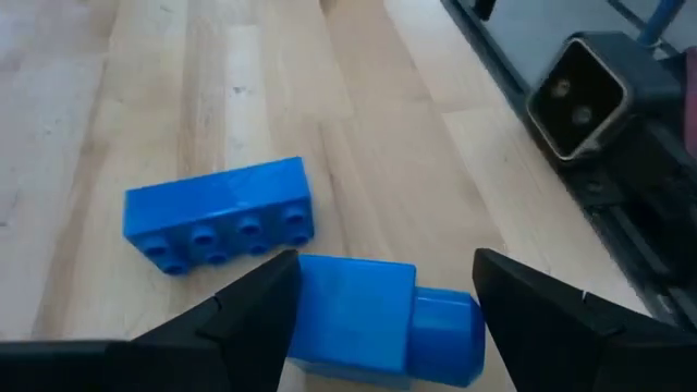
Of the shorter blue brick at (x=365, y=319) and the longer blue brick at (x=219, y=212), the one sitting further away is the longer blue brick.
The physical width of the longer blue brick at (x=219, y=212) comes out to 3.4 cm.
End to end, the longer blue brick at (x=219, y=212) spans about 6.1 cm.
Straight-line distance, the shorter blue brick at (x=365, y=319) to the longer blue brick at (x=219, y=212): 5.9 cm.
